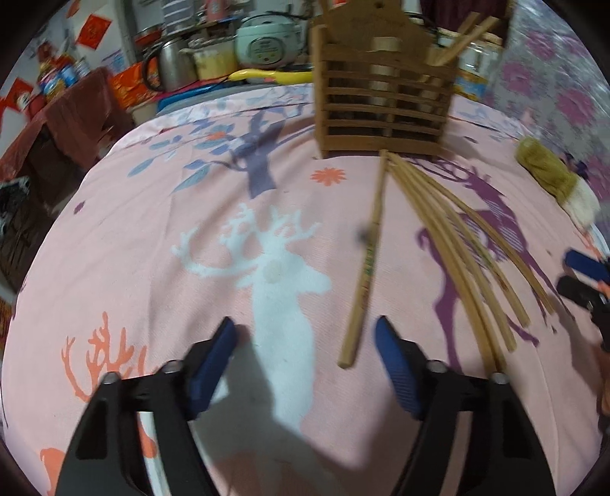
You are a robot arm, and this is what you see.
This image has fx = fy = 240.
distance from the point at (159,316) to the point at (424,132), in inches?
My estimate is 11.4 inches.
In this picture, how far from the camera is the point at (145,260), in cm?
Approximately 14.5 centimetres.
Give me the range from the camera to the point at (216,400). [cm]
Somewhere near 9.6 centimetres.
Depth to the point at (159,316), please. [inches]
4.8 inches.
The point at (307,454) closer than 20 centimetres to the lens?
yes
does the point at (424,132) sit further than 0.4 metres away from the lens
no
